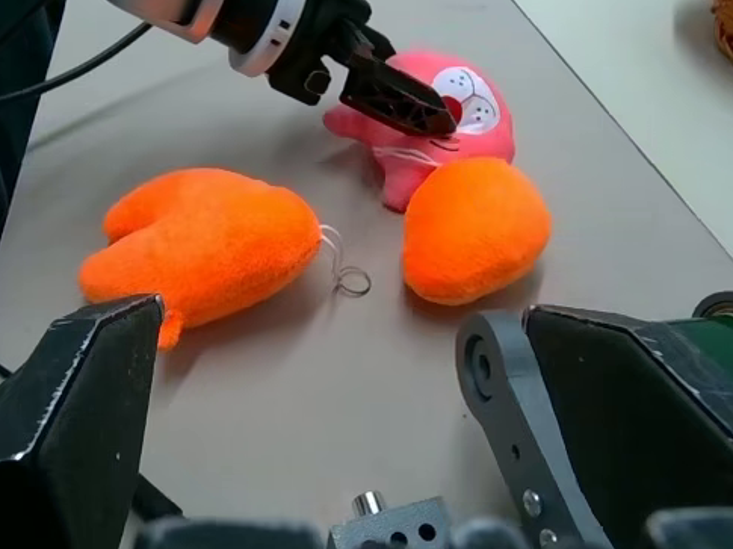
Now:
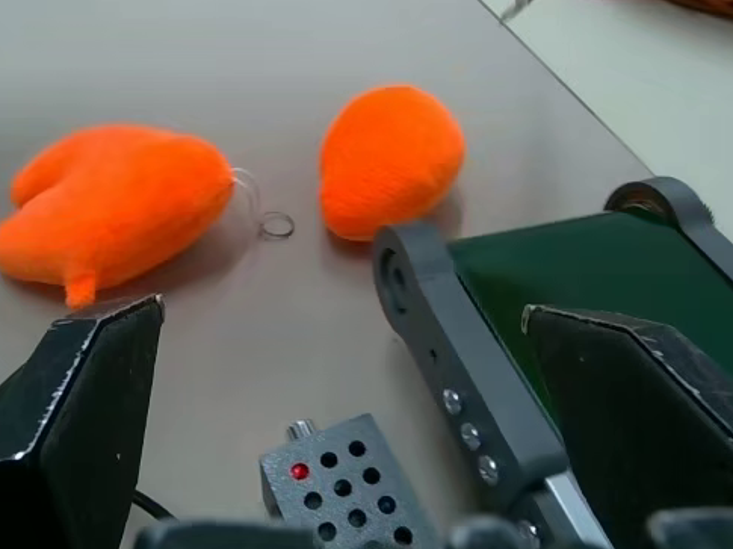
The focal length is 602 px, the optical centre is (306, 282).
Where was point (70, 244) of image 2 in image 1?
[160, 285]
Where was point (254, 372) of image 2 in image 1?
[323, 432]
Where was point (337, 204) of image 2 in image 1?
[417, 266]
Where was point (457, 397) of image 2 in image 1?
[537, 497]
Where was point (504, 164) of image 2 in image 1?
[587, 241]
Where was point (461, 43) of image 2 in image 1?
[550, 109]
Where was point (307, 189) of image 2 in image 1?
[387, 248]
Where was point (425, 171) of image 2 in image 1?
[512, 248]
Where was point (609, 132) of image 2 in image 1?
[699, 217]
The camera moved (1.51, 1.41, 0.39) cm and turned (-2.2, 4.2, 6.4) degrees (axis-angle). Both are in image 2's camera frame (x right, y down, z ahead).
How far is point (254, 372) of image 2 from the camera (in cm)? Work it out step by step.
In image 1: (323, 432)
Lens distortion: small
Corrected for the turn = (323, 432) rotated by (2.2, -4.2, -6.4) degrees = (294, 407)
Parallax in x = 294 - 254 = 40 px
Pixels from centre = 294 - 306 = -12 px
Depth = (focal length * move right - pixels from centre * move ahead) / parallax = (602 * 1.51 - (-12) * 0.39) / 40 = (909.02 - (-4.68)) / 40 = 913.7 / 40 = 22.8 cm
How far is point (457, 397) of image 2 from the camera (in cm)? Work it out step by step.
In image 1: (537, 497)
Lens distortion: small
Corrected for the turn = (537, 497) rotated by (2.2, -4.2, -6.4) degrees = (506, 443)
Parallax in x = 506 - 457 = 49 px
Pixels from centre = 506 - 306 = 200 px
Depth = (focal length * move right - pixels from centre * move ahead) / parallax = (602 * 1.51 - 200 * 0.39) / 49 = (909.02 - 78) / 49 = 831.02 / 49 = 17.0 cm
